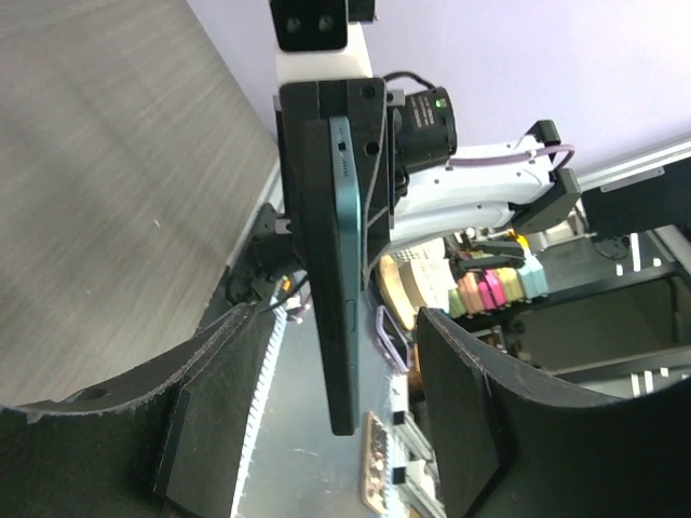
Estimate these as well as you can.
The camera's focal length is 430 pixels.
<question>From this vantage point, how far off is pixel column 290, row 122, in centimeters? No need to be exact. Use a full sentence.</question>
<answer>Pixel column 290, row 122 is at a depth of 24 centimeters.</answer>
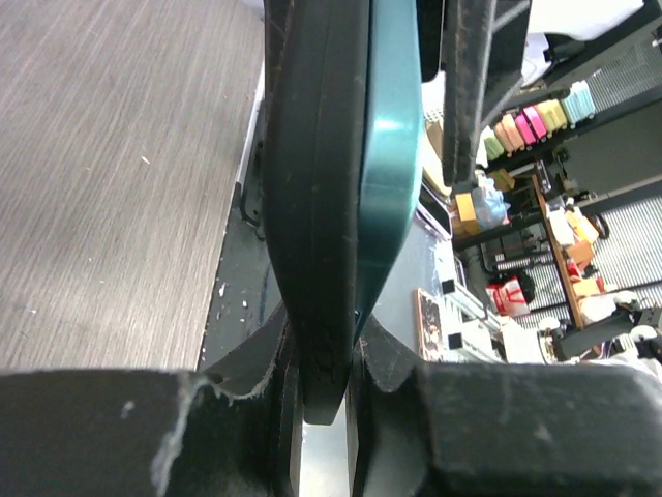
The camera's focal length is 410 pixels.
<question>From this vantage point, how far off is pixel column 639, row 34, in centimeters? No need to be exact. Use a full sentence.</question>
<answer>Pixel column 639, row 34 is at a depth of 37 centimeters.</answer>
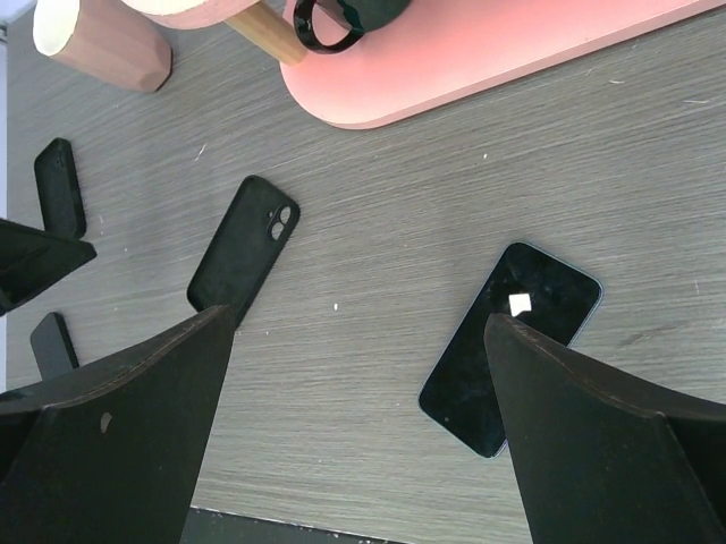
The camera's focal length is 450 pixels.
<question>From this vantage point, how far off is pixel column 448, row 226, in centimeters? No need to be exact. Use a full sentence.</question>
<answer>Pixel column 448, row 226 is at a depth of 34 centimeters.</answer>
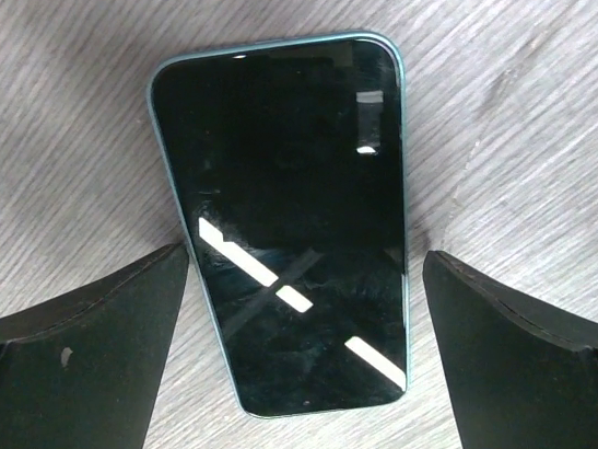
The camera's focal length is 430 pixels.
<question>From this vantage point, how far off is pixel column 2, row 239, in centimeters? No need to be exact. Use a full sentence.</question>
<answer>Pixel column 2, row 239 is at a depth of 15 centimeters.</answer>
